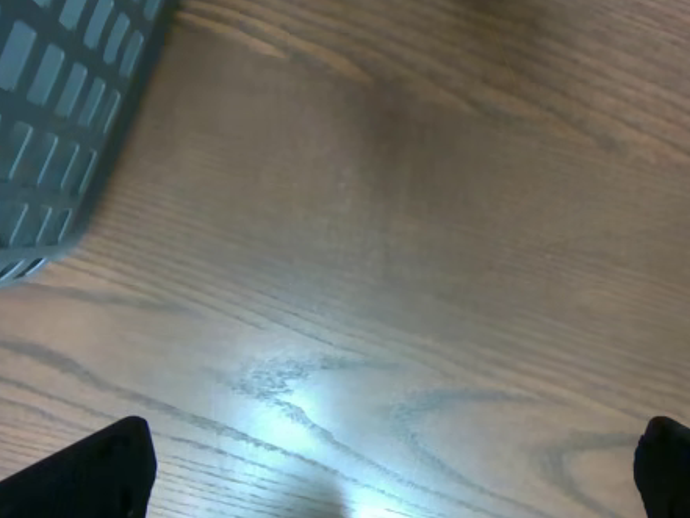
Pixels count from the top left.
- what is distance of point [229, 60] to the camera
(Unit: centimetres) Return JSON.
- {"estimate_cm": 35.3}
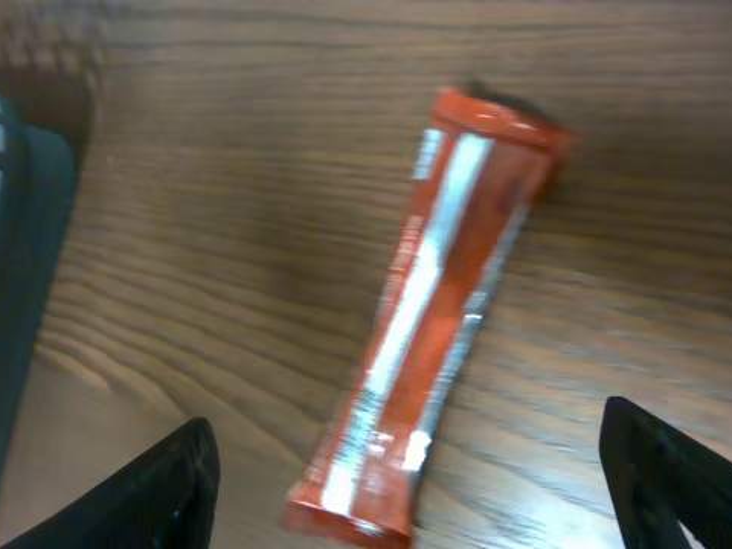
- what is distance of point [702, 83] to the camera
(Unit: centimetres) Return JSON.
- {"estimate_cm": 15.9}
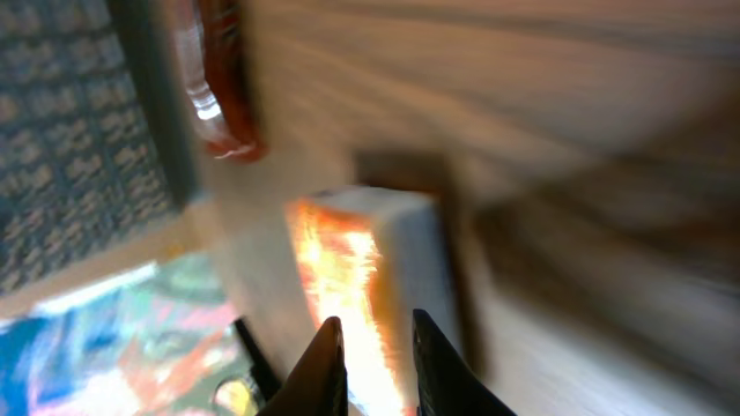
- what is distance of point [364, 41] to the camera
(Unit: centimetres) Return JSON.
- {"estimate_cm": 10.3}
